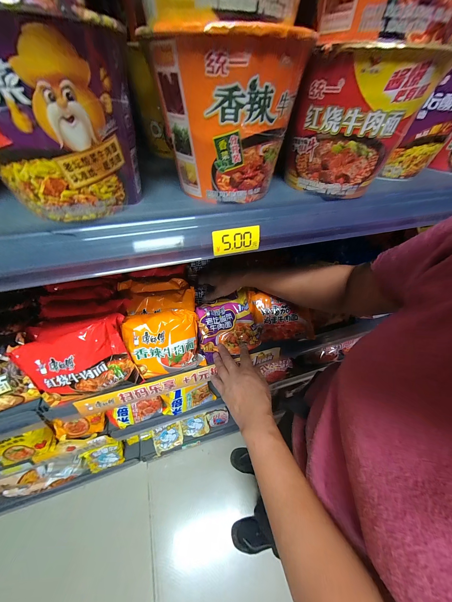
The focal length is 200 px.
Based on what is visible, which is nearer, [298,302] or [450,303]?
[450,303]

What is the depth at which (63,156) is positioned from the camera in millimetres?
134

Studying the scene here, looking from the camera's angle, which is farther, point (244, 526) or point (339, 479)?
point (244, 526)

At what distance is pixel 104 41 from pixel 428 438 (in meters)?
0.350

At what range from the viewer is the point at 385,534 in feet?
0.481

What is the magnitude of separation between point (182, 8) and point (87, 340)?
39.1cm

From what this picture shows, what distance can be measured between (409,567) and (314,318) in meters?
0.408

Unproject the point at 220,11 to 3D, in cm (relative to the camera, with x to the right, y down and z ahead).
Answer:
(-0.3, -15.9, 10.9)

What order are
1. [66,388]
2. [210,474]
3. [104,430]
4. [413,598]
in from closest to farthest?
1. [413,598]
2. [66,388]
3. [104,430]
4. [210,474]

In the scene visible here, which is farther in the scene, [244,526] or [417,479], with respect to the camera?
[244,526]

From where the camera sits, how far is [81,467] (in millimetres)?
824

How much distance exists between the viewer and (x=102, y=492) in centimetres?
113.6

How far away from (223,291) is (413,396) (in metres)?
0.356

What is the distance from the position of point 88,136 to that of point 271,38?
12.8cm

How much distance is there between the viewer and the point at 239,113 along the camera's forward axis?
0.143 metres

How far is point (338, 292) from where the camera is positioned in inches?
14.13

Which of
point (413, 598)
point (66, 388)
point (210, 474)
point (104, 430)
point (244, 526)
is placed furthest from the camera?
point (210, 474)

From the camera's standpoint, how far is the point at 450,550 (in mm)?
118

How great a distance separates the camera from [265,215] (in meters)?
0.203

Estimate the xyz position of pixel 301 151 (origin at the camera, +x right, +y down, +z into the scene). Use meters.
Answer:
(0.079, -0.156, 0.209)

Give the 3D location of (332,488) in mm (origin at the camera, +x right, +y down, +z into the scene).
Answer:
(130, 229, 242)

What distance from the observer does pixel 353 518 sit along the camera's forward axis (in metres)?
0.221

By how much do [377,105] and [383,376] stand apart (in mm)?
235
